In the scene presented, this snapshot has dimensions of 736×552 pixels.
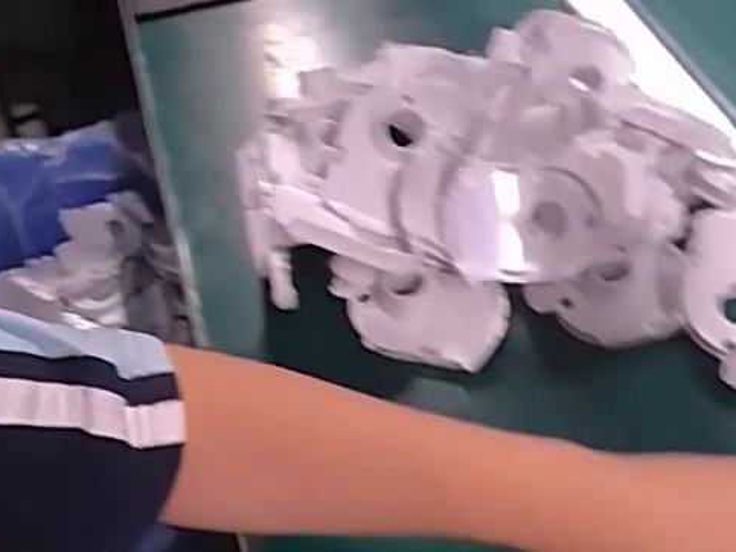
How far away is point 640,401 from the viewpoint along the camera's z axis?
45.9cm

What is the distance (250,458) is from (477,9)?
492 mm

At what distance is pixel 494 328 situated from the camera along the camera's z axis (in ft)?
1.549

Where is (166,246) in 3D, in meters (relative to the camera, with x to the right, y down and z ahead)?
(-0.200, -0.030, 0.855)

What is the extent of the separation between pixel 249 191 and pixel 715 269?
0.265 meters

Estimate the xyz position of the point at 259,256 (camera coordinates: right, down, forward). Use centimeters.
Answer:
(-6.2, -1.1, 48.9)

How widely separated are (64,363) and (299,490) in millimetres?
108

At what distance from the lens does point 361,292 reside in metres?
0.488

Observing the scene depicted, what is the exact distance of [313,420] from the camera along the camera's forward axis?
0.367 m

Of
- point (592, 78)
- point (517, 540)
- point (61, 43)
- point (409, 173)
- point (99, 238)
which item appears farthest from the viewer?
point (61, 43)

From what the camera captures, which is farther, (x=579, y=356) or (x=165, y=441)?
(x=579, y=356)

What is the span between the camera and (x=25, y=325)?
0.344 meters

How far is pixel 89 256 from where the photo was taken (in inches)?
34.55

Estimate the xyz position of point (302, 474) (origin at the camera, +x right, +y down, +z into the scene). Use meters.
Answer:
(-0.028, 0.084, 0.360)

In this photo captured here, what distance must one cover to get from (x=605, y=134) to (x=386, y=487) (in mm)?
273

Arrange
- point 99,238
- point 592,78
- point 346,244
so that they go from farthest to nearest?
point 99,238, point 592,78, point 346,244

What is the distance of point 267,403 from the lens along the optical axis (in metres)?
0.373

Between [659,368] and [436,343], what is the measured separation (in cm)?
12.3

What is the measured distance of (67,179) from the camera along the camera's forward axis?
0.838 m

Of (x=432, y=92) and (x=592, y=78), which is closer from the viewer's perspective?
(x=432, y=92)

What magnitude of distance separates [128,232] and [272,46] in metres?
0.296

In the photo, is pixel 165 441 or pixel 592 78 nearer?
pixel 165 441

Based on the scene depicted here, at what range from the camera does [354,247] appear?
0.450 m
